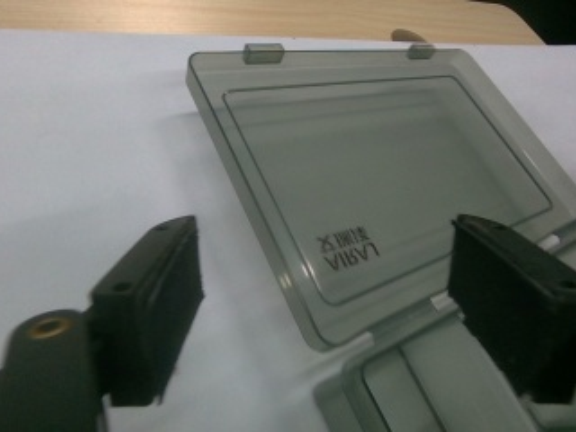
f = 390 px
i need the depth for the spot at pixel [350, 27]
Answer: about 13.4 in
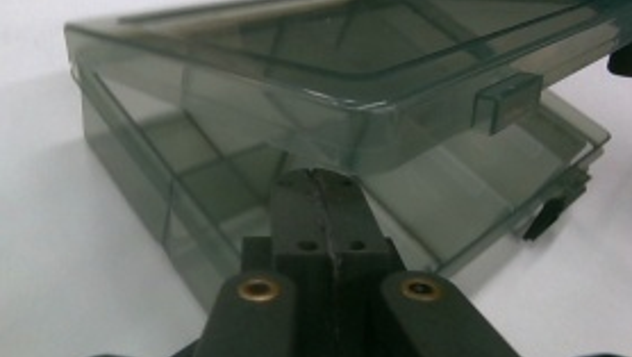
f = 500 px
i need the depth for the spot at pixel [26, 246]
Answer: about 5.9 in
